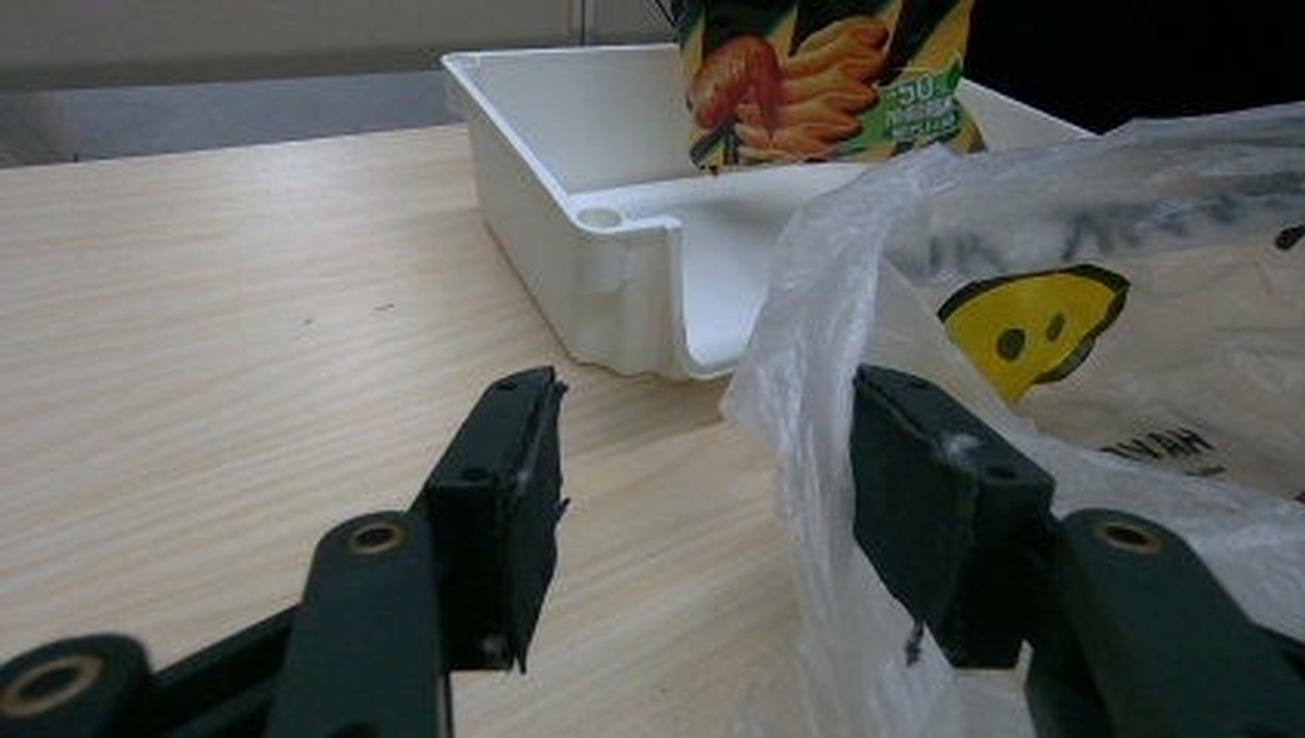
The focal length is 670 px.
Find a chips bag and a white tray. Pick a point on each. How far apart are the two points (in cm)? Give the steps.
Chips bag: pixel (823, 78), depth ≈ 33.0 cm
White tray: pixel (635, 238), depth ≈ 22.5 cm
Difference in the image plane ≈ 13.5 cm
Depth difference = 33.0 − 22.5 = 10.5 cm
Straight-line distance = √(difference in the image plane² + depth difference²) = √(13.5² + 10.5²) = 17.1 cm
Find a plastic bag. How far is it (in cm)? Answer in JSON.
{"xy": [1161, 204], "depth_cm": 19.7}
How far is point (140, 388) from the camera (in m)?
0.253
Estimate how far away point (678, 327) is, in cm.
24.9
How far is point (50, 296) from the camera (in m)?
0.288
